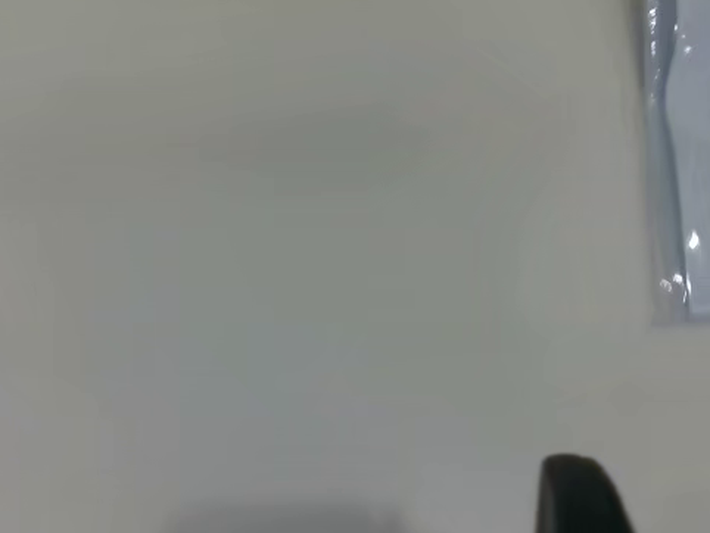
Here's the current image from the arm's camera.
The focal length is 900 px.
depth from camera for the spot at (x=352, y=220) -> 48.2 centimeters
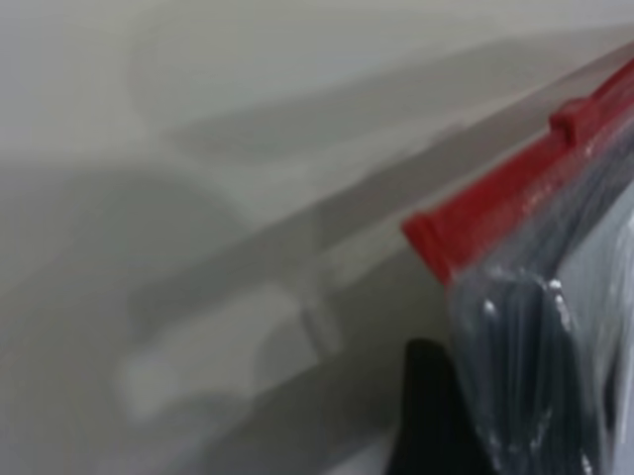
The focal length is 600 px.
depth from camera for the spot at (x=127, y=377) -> 11.9 centimeters
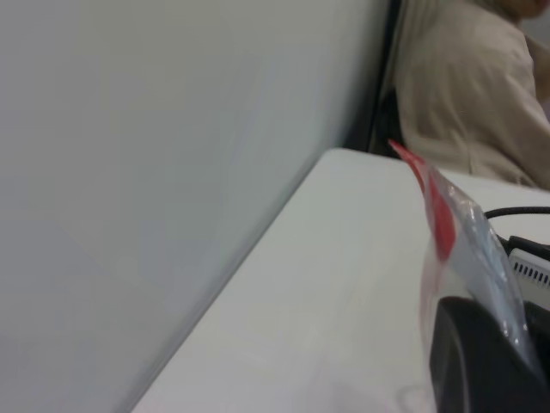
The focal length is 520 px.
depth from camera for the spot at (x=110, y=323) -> 42.9 centimeters
